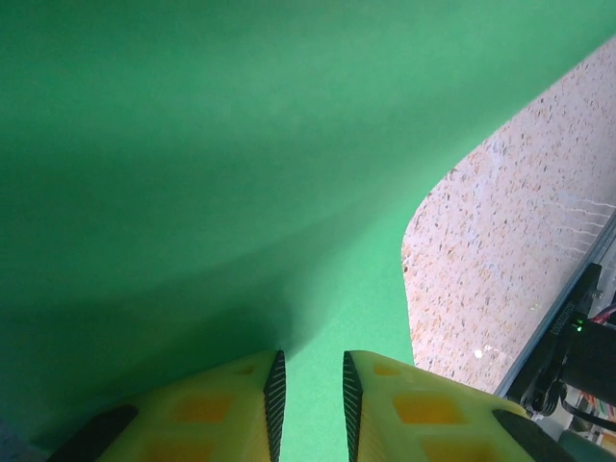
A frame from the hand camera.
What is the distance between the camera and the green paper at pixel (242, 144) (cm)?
6.7 centimetres
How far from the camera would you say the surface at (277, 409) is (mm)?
86 millimetres
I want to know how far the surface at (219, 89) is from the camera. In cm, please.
6.2 centimetres
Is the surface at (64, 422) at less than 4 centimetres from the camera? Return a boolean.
False
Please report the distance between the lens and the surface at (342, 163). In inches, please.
3.4 inches
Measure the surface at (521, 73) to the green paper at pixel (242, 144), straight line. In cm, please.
12.8 centimetres
